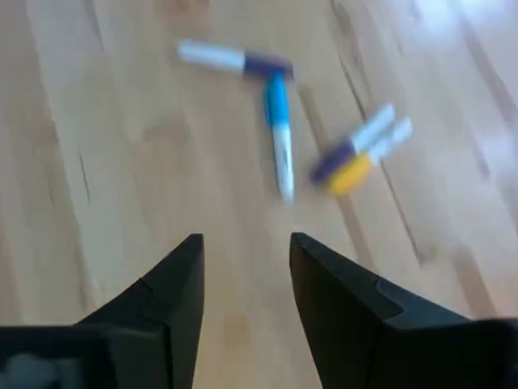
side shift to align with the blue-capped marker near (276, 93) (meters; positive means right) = 0.030
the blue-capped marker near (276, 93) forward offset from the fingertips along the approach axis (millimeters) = 170
